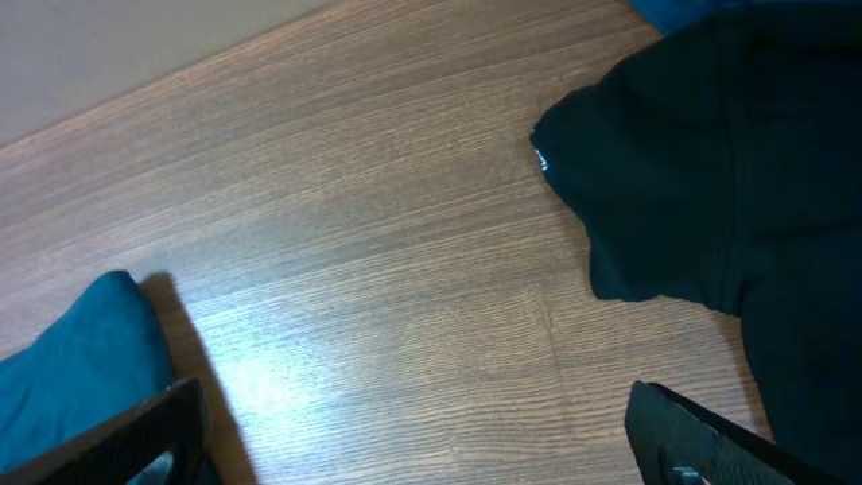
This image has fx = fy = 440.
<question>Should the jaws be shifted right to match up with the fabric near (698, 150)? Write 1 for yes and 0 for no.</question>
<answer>1</answer>
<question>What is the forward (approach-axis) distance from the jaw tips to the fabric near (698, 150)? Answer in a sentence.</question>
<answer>The approach depth from the fingertips to the fabric near (698, 150) is about 187 mm.</answer>
